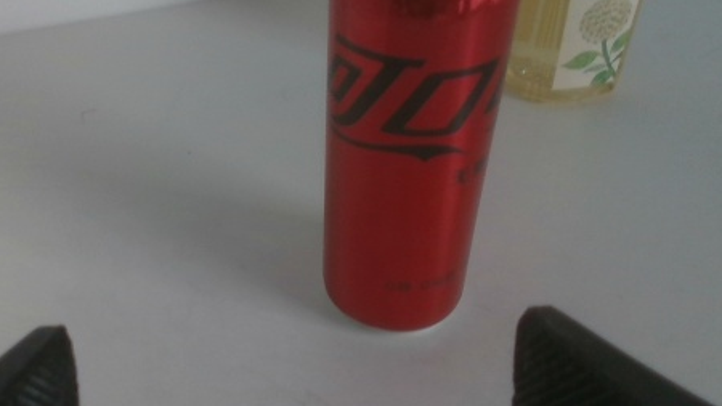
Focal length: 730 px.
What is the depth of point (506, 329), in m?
0.28
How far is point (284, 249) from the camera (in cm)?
31.7
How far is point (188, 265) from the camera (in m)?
0.31
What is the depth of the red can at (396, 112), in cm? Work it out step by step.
Actual size ≈ 5.1 cm
Endpoints: (328, 108), (496, 118)
Apparent size = √((496 - 328)² + (118 - 108)²) = 168 px
Distance = focal length · actual size / apparent size = 730 · 5.1 / 168 = 22.2 cm
